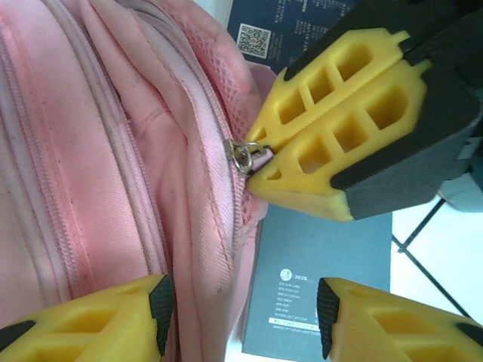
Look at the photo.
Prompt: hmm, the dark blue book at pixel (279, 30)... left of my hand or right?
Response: Right

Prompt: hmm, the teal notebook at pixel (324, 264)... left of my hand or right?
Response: Right

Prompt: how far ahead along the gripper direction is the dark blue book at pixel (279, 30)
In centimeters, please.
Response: 19.6cm

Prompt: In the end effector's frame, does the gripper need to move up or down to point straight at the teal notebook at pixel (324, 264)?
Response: Down

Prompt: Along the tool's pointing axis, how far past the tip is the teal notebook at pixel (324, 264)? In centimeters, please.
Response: 8.5cm

